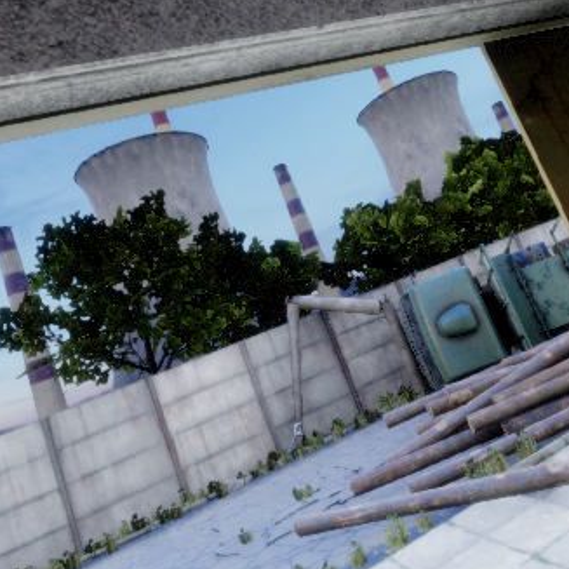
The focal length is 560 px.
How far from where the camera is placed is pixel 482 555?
710 centimetres

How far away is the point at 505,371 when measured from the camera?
11.9 m

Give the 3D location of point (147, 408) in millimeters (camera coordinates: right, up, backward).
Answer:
(-3936, -3474, -17403)

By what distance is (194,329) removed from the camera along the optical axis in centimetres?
2038

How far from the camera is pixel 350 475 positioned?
1289 centimetres

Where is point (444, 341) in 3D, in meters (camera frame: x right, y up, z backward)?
(4.47, -1.50, -15.36)

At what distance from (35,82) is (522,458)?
9.80m

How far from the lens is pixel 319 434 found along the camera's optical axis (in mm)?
17347

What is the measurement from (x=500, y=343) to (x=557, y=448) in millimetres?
6081

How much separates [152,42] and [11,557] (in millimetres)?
17682

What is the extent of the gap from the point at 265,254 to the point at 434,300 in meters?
8.70

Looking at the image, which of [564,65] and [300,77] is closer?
[300,77]

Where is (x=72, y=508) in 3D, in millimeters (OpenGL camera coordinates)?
(-5592, -5859, -16463)

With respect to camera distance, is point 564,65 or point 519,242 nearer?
point 564,65

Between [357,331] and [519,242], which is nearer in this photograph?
[357,331]

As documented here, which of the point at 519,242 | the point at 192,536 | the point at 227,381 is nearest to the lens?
the point at 192,536

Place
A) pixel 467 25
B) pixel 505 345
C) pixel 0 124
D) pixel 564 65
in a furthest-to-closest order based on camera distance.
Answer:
pixel 505 345 → pixel 564 65 → pixel 467 25 → pixel 0 124

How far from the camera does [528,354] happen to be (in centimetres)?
1242

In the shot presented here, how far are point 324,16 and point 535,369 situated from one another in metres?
11.3

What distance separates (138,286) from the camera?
19.9 m

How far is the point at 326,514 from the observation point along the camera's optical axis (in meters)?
10.1

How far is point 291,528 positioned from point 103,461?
764 cm

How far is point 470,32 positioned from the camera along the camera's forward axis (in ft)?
5.68
